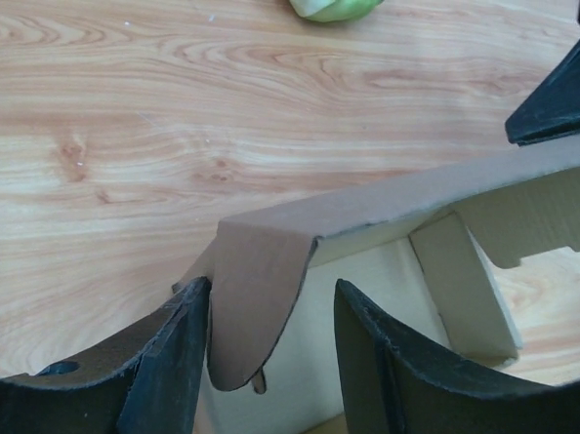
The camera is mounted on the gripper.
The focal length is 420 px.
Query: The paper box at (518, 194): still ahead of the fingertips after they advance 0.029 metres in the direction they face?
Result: Yep.
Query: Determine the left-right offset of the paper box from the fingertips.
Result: 0.12 metres to the right.
